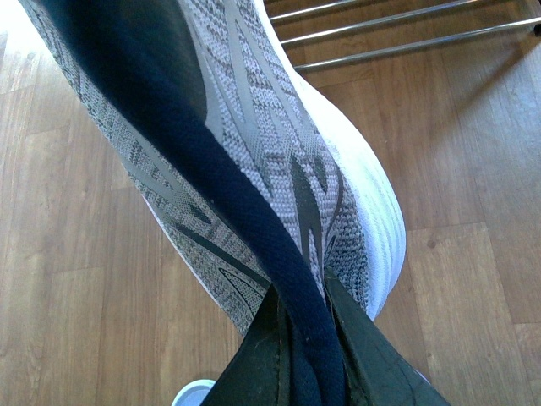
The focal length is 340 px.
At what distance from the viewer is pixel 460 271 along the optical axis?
455 mm

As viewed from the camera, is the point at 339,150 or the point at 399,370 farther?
the point at 339,150

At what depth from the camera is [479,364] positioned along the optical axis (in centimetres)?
42.2

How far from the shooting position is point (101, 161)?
2.182 feet

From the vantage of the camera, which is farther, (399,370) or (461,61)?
(461,61)

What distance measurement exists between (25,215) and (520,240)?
85.8 centimetres

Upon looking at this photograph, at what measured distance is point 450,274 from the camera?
1.500 ft

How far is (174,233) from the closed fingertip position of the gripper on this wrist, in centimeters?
4.8

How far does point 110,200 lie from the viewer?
630 millimetres

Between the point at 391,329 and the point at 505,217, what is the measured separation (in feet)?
0.72

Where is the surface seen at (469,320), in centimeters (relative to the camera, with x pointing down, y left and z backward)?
(14.8, -26.1, -43.8)

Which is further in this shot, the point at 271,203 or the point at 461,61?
the point at 461,61

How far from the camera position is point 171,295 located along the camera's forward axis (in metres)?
0.54

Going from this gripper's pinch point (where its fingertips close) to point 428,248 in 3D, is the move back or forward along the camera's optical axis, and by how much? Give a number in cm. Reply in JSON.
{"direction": "forward", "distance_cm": 37.0}

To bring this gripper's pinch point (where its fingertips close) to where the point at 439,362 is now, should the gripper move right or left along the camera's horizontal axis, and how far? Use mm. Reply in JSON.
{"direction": "right", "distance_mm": 211}

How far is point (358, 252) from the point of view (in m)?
0.11

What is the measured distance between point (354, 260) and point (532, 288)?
1.487ft

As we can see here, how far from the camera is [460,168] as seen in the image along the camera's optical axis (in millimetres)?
490

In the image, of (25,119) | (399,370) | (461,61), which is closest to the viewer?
(399,370)

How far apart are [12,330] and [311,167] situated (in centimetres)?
73.3

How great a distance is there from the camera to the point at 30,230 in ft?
2.16

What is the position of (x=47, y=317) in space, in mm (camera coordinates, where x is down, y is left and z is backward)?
(195, 394, -593)

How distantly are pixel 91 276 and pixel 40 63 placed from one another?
571mm

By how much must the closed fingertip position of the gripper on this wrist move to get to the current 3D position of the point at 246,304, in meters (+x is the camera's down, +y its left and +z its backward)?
(0.012, 0.017, -0.016)

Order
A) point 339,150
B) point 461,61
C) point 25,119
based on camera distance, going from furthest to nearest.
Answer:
point 25,119 → point 461,61 → point 339,150

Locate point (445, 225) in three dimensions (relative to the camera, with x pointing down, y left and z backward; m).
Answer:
(0.025, -0.248, -0.474)
